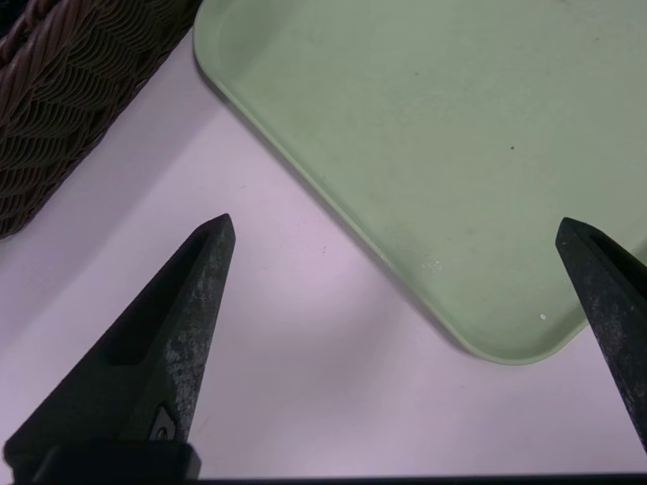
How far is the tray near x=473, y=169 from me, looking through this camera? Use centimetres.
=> About 22.2 cm.
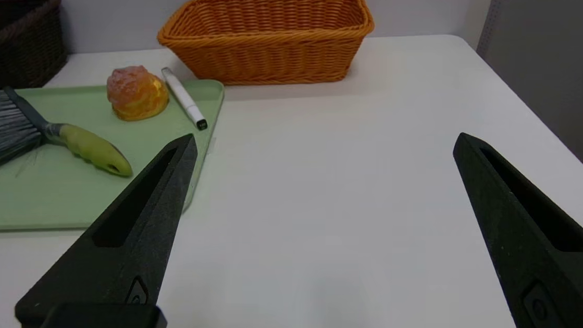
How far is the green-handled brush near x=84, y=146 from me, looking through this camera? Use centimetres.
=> About 37.3 cm.
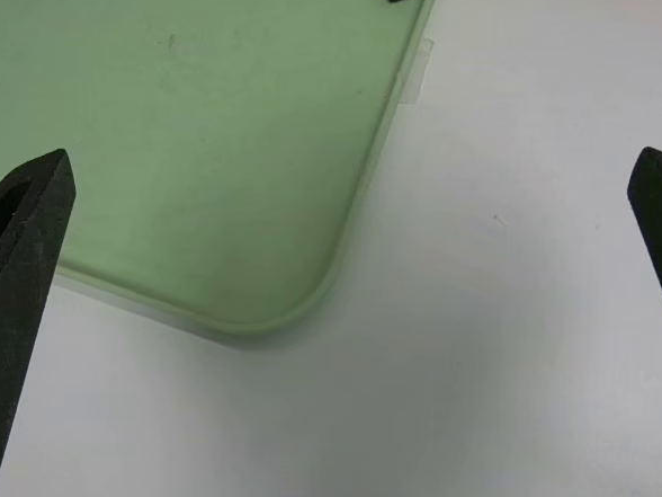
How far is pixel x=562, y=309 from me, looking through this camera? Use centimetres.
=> About 25.4 cm.
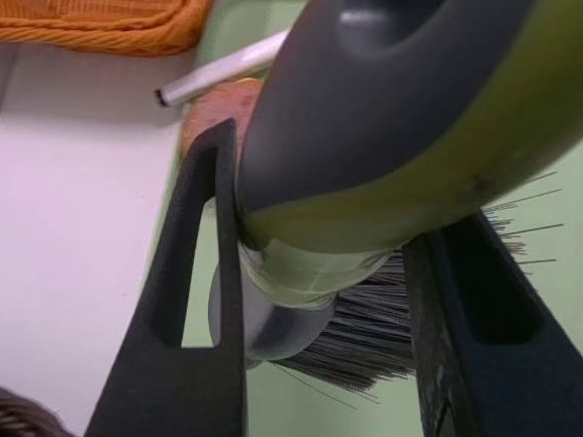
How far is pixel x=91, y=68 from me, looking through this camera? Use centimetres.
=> About 47.8 cm.
